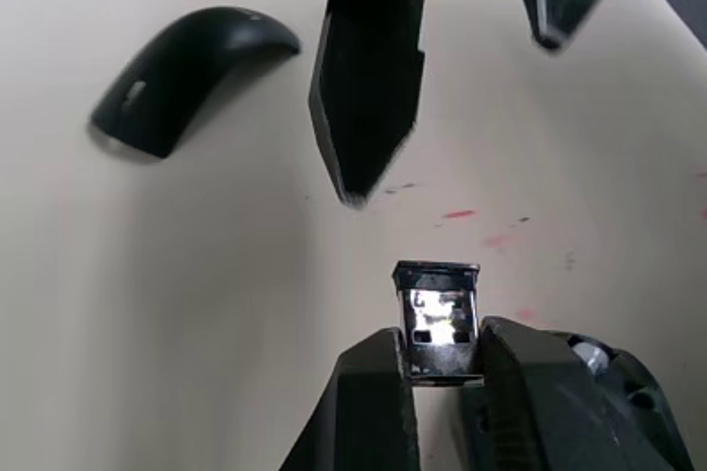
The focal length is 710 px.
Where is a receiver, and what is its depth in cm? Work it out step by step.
Position in the image: (440, 323)
Opposite edges: (404, 322), (477, 322)
Size in the image = 477 - 404 = 73 px
Actual size ≈ 1.1 cm
Depth = focal length · actual size / size in the image = 710 · 1.1 / 73 = 10.7 cm
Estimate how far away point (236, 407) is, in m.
0.233
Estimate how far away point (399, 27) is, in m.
0.180
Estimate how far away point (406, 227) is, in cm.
27.5
